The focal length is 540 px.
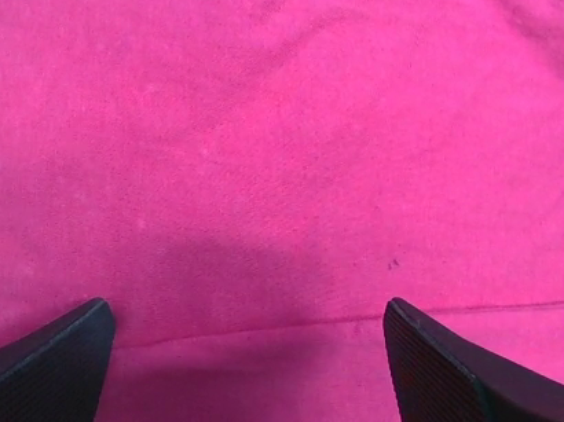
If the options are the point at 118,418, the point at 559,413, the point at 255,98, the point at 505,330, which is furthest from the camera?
the point at 505,330

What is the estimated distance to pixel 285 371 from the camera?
0.551 feet

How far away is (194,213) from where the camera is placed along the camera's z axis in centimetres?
16.4

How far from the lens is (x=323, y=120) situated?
7.23 inches

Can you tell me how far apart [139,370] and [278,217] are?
6.3 cm

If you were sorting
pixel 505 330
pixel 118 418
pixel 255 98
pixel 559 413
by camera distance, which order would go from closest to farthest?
pixel 559 413 → pixel 118 418 → pixel 255 98 → pixel 505 330

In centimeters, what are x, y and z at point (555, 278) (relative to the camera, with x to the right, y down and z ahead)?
(10.6, 2.6, 21.0)

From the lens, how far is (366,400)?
0.577 ft

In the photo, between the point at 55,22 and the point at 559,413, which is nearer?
the point at 559,413

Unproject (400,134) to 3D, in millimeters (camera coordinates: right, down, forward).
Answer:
(42, -27, 194)

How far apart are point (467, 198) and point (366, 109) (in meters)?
0.051

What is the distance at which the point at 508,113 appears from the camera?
212mm

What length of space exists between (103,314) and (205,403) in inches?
1.69

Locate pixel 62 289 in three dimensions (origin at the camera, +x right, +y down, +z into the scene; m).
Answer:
(-0.062, 0.022, 0.148)

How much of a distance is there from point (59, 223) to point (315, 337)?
0.086 metres

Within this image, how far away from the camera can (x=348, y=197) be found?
0.183 m

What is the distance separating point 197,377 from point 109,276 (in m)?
0.040

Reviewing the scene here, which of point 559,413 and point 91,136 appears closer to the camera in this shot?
point 559,413

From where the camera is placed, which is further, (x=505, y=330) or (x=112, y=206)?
(x=505, y=330)

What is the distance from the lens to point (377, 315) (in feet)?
0.596

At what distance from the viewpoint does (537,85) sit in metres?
0.219

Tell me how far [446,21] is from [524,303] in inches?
4.34

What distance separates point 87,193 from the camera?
0.154 meters
